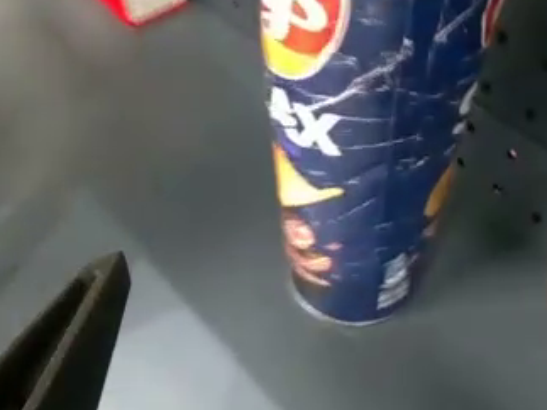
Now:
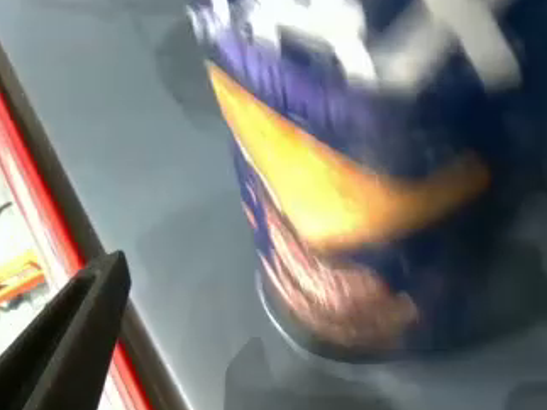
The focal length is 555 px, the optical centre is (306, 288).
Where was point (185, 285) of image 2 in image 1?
out of view
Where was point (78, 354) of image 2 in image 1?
on the gripper
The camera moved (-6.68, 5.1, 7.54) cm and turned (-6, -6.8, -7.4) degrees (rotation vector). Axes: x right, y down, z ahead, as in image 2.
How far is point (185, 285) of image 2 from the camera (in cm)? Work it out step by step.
In image 1: out of view, so can't triangulate
Depth by eye ≈ 18.5 cm
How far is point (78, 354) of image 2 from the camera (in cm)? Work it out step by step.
In image 1: it moves with the camera, so can't triangulate
Depth by eye ≈ 9.6 cm
